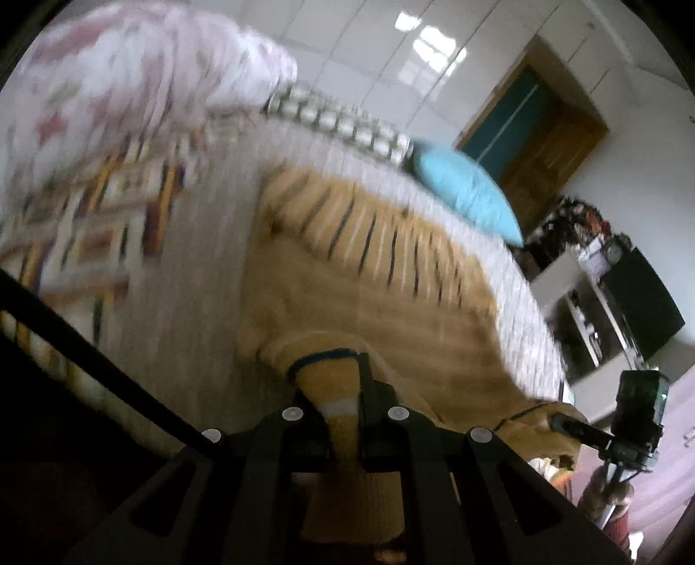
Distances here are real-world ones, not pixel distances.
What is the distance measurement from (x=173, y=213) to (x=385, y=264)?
0.258m

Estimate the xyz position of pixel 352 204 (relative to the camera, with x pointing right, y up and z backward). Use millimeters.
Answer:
(10, 120, -359)

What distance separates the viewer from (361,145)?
2.092ft

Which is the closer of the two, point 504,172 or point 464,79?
point 464,79

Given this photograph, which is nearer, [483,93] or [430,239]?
[430,239]

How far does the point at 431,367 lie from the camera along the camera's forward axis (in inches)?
9.60

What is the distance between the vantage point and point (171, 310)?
0.177 metres

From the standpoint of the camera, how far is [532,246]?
2102 millimetres

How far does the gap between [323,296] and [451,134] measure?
242.3 cm

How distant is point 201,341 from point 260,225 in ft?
0.551

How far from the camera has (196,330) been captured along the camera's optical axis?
0.180 m

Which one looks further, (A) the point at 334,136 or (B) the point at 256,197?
(A) the point at 334,136

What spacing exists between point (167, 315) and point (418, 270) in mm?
291

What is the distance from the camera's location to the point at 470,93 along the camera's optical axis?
1.644m

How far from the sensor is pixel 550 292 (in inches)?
60.91

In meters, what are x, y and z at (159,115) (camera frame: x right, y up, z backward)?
(-0.333, 0.314, -0.312)

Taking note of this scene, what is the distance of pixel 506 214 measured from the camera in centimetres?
68.4

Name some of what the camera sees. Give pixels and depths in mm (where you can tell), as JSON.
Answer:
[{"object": "turquoise pillow", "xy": [464, 191], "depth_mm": 664}, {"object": "green spotted bolster", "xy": [343, 126], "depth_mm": 603}, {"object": "yellow sweater", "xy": [390, 283], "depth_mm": 298}, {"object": "floral quilt", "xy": [130, 87]}, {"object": "beige dotted bedspread", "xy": [196, 283], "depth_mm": 208}, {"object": "patterned blanket", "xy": [87, 226]}]
